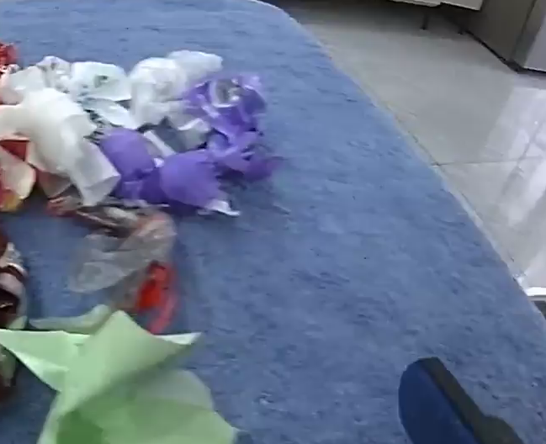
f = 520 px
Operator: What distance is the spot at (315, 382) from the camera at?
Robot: 22.0 cm
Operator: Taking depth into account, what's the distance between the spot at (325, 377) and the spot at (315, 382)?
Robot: 0.5 cm
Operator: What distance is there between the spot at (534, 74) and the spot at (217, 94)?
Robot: 229.3 cm
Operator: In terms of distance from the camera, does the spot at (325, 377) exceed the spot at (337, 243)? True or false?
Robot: False
